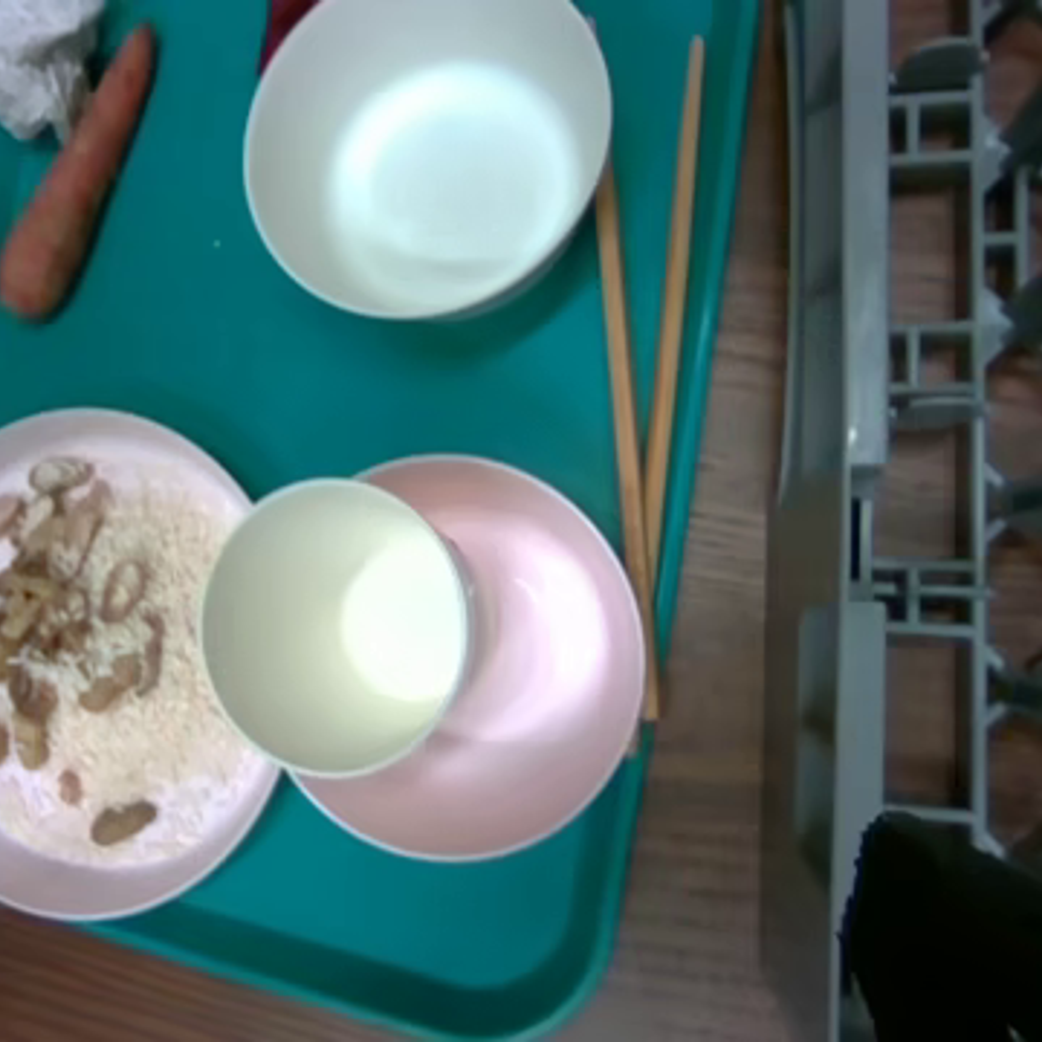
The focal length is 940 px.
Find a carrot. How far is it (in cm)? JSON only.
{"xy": [47, 244], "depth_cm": 36.1}
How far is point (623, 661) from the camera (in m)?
0.276
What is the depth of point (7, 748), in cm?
36.5
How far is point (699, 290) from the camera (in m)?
0.302
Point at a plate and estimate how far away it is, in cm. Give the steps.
Location: (510, 768)
Edge pixels: (442, 857), (526, 475)
Apparent span = √((526 − 442)² + (857 − 475)²) = 391 px
Physical span ≈ 11.4 cm
Distance = focal length × physical span / apparent span = 940 × 11.4 / 391 = 27.4 cm
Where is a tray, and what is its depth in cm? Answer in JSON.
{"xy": [452, 950], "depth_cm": 31.7}
